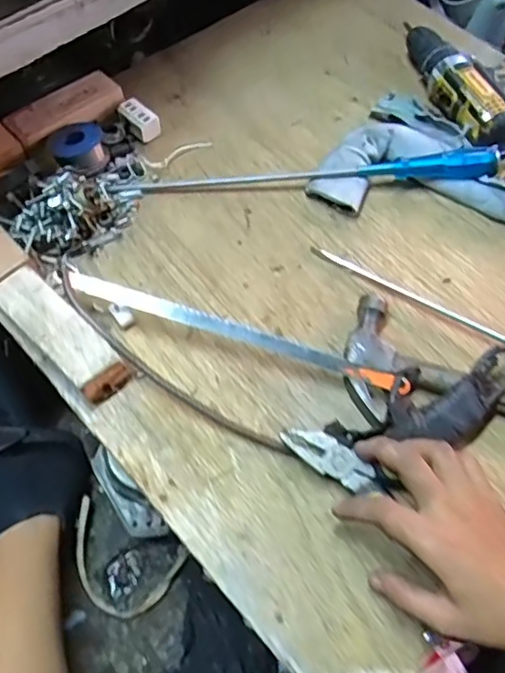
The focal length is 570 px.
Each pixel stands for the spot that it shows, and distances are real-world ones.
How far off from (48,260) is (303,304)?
236mm

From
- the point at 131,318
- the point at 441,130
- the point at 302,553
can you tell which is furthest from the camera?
the point at 441,130

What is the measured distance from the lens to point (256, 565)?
43.0 centimetres

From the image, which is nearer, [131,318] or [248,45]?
[131,318]

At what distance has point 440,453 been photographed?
0.404 meters

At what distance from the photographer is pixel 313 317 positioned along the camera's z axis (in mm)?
513

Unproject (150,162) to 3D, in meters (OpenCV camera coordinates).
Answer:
(-0.104, -0.180, 0.572)

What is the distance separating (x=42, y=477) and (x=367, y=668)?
18.04 inches

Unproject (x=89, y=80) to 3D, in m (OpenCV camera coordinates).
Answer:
(-0.172, -0.272, 0.583)

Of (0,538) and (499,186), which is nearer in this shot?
(499,186)

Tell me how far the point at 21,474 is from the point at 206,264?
36.3cm

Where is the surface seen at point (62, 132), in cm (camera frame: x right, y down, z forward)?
(-19.0, -20.6, 56.1)

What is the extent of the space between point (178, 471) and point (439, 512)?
0.195 meters

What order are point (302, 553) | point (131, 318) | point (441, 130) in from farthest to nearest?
point (441, 130) > point (131, 318) > point (302, 553)

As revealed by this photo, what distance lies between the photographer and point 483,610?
14.24 inches

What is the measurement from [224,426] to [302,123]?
0.351 meters

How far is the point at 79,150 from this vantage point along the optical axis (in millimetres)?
539

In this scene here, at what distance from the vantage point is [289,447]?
44.1cm

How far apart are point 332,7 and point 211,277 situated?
0.445 m

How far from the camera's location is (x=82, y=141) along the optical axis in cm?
54.5

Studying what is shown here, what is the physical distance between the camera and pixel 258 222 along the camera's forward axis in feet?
1.824

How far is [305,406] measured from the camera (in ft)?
1.574

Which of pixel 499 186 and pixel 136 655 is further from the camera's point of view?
pixel 136 655
